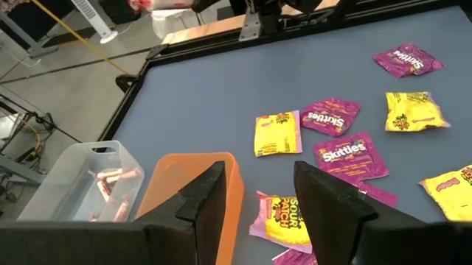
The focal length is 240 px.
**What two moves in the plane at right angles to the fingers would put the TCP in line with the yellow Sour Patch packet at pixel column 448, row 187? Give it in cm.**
right by 22.8 / down by 9.3

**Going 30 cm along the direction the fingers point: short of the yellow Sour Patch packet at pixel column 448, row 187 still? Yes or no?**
No.

